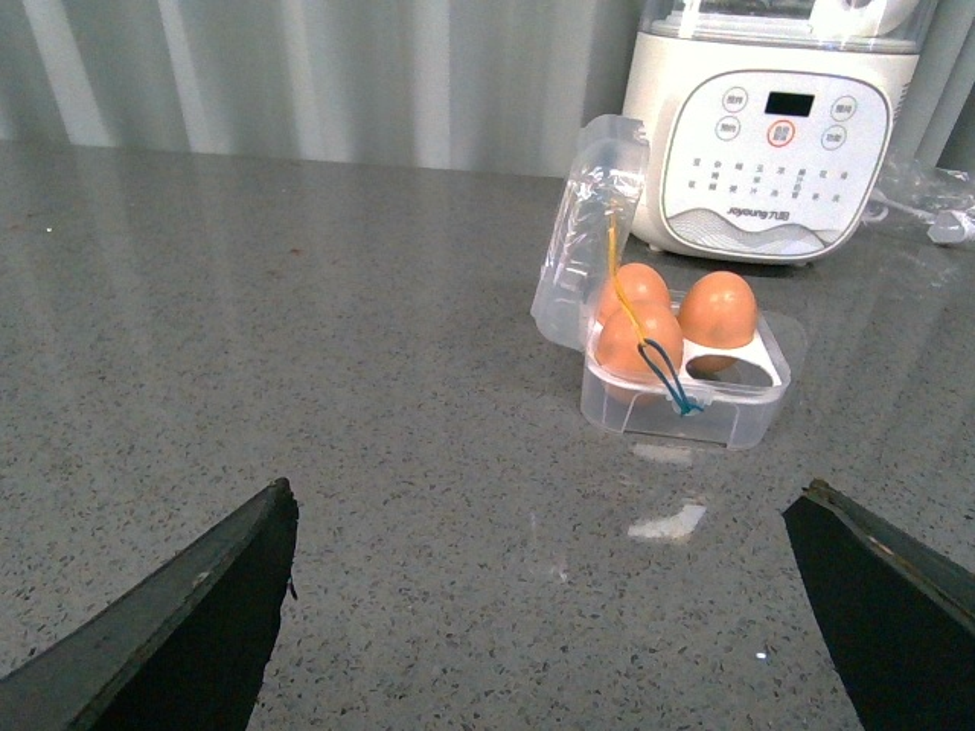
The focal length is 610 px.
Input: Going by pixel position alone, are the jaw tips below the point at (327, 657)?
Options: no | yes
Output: no
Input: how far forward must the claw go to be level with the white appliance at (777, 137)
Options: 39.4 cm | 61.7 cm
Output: 39.4 cm
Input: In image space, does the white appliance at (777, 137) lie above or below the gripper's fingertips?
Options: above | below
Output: above
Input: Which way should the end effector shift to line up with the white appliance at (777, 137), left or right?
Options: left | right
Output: right
